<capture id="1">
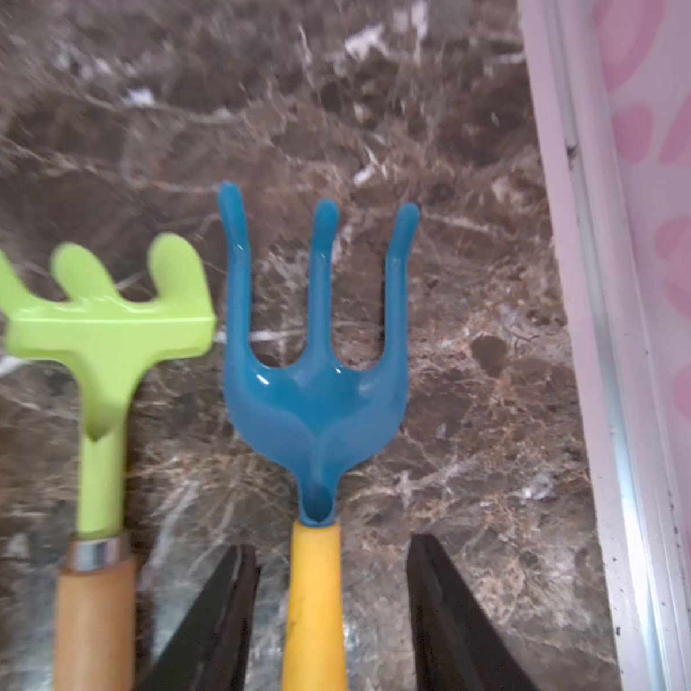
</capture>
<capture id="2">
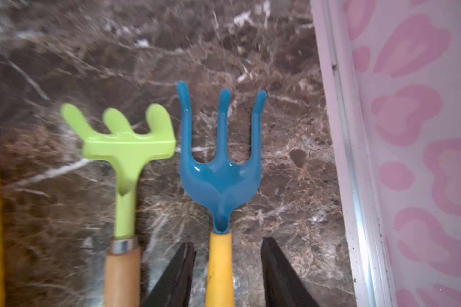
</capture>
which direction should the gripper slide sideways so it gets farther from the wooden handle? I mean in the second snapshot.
right

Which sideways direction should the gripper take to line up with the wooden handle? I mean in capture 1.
left

